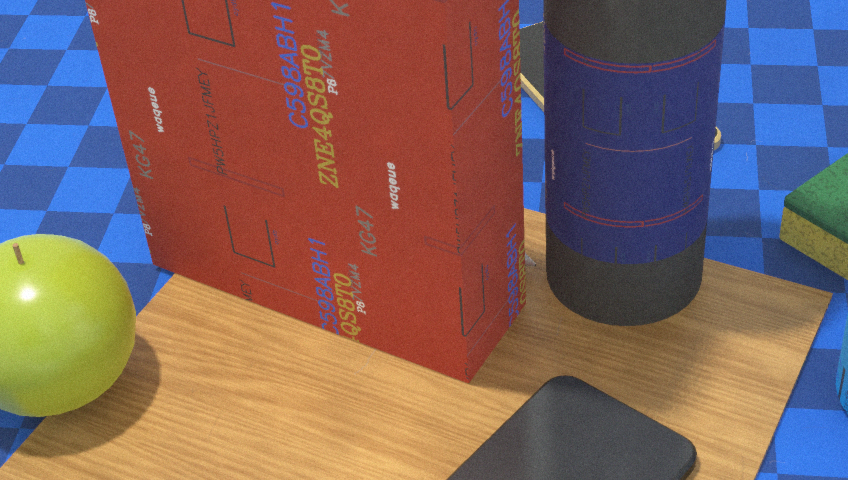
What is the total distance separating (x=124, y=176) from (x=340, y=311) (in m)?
0.187

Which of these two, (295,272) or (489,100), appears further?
(295,272)

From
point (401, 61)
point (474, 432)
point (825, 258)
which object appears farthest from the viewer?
point (825, 258)

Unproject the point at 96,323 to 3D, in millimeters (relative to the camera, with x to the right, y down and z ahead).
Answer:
(-142, 36, 624)

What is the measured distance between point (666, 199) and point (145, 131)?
0.239m

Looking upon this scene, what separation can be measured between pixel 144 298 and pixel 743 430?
29.8 centimetres

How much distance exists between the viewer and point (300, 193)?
2.086ft

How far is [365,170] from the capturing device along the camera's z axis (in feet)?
1.981

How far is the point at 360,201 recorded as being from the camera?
61.8 cm

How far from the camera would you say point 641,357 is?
66.6 centimetres

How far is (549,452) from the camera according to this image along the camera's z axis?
0.617 m

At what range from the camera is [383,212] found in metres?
0.615

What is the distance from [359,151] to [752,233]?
0.234 m

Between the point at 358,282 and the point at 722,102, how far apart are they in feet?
0.884

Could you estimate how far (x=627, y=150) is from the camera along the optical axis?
2.005ft

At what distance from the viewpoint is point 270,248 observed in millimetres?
673

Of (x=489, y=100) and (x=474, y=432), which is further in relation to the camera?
(x=474, y=432)

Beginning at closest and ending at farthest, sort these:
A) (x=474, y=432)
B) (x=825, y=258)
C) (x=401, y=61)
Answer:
(x=401, y=61) < (x=474, y=432) < (x=825, y=258)

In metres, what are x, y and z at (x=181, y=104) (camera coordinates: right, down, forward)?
(-0.107, -0.060, 0.640)

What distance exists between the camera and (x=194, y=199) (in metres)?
0.680

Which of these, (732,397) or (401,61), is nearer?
(401,61)

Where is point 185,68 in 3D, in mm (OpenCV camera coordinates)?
(-103, -74, 623)

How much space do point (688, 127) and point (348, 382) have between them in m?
0.193
